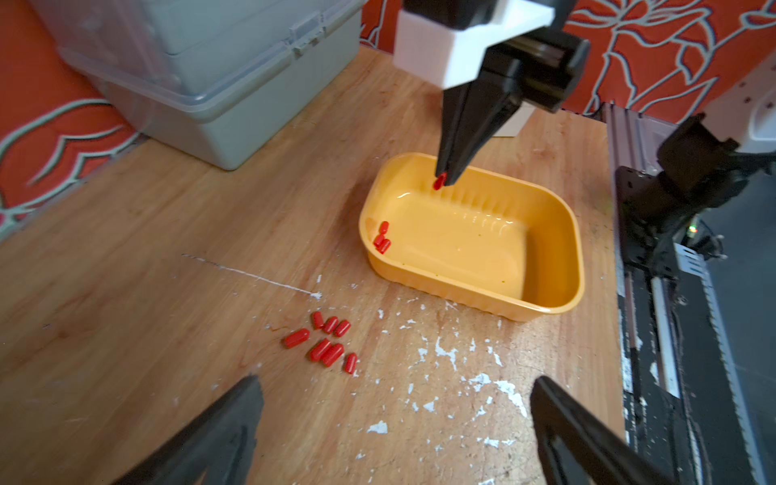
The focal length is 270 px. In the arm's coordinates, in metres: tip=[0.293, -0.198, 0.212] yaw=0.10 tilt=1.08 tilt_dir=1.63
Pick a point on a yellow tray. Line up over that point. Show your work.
Yellow tray: at (486, 248)
Spot straight below the gripper: (377, 420)
Error right in the image ≈ 0.144 m
Error up in the image ≈ 0.186 m
Image right, in the arm's axes = (cos(yaw), sin(yaw)) = (cos(0.10), sin(0.10)) = (0.995, 0.100)
Image up, in the arm's axes = (-sin(yaw), cos(yaw)) = (-0.100, 0.995)
Move = error right × image right + error up × image up = 0.144 × (0.995, 0.100) + 0.186 × (-0.100, 0.995) = (0.125, 0.199) m
Goal = tip + move = (0.293, -0.198) + (0.125, 0.199) = (0.418, 0.001) m
Length of the move = √(0.125² + 0.199²) = 0.235 m
Already lined up (within 0.02 m)? 0.235 ≥ 0.02, so no
